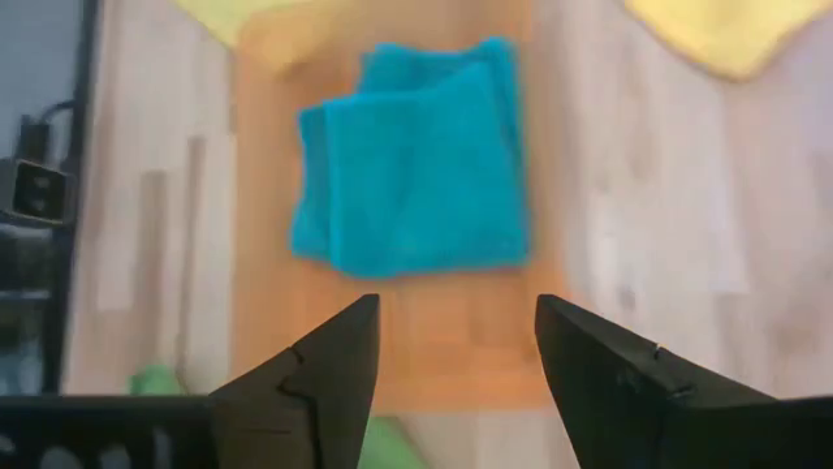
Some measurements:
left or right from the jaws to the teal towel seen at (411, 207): left
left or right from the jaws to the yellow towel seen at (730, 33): right
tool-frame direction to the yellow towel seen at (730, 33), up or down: up
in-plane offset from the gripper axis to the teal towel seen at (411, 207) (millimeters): left: 15, down: 27
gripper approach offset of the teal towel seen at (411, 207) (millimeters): 178
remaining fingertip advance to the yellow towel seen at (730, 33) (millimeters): 213
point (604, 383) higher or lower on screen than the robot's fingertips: lower
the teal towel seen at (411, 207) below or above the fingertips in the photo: above
